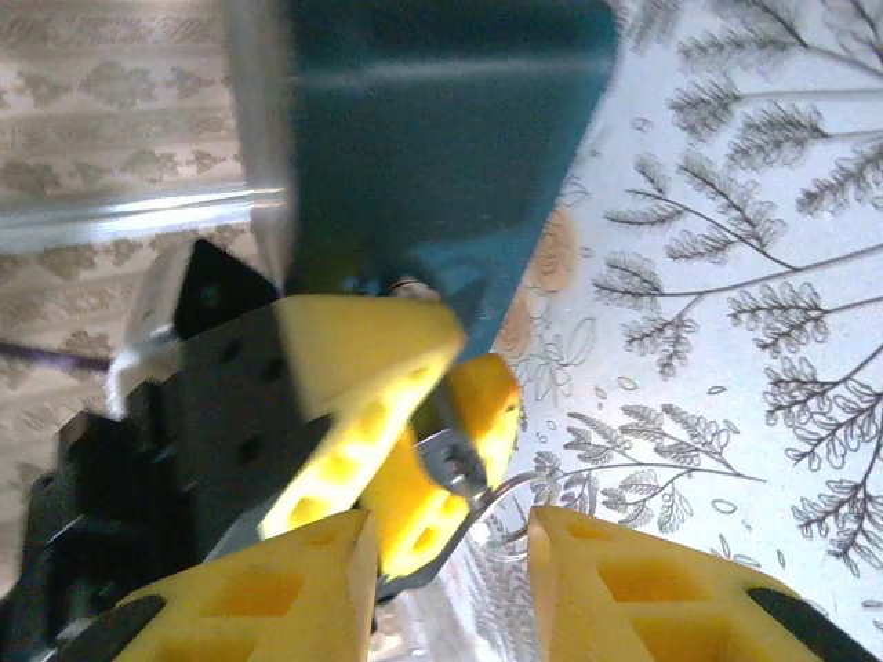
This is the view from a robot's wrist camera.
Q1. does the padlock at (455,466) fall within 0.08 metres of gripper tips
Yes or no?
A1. Yes.

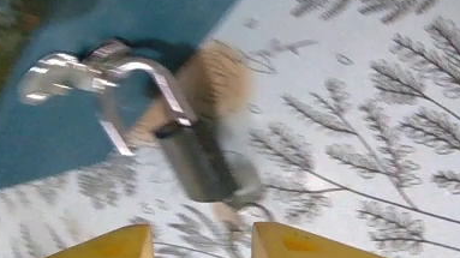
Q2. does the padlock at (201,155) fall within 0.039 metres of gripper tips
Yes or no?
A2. No.

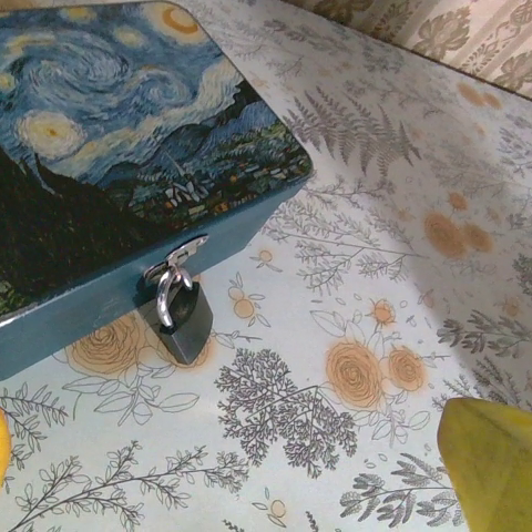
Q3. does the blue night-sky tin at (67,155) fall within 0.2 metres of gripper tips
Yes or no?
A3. Yes.

